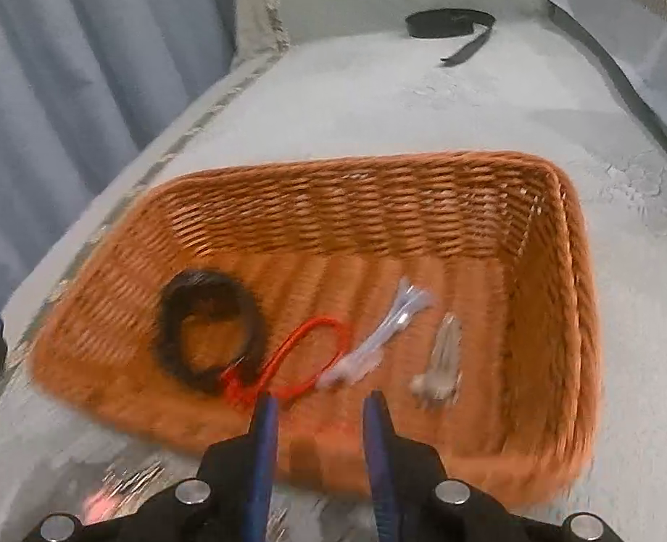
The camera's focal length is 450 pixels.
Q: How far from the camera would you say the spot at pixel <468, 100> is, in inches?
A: 18.7 inches
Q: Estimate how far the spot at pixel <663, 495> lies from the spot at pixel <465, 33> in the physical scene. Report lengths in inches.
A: 32.7 inches
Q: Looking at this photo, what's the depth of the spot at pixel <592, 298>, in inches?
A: 6.1 inches
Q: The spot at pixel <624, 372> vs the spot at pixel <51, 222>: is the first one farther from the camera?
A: No
